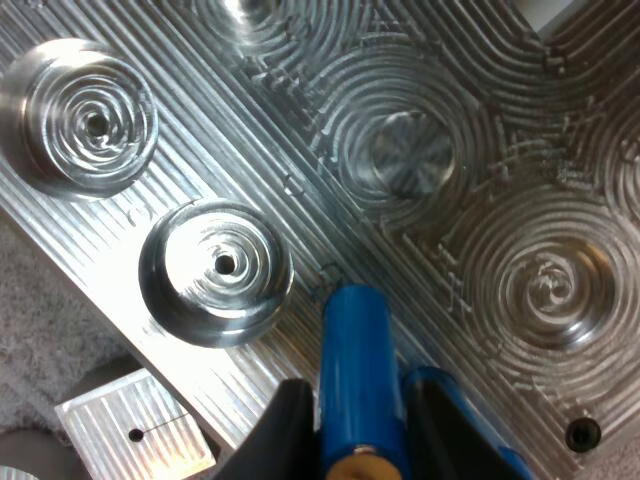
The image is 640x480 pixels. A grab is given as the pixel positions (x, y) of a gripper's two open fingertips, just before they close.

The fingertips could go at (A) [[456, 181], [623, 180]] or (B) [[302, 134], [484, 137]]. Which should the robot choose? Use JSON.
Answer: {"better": "B", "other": "misses"}

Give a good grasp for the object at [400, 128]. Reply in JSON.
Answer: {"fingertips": [[391, 233], [394, 72]]}

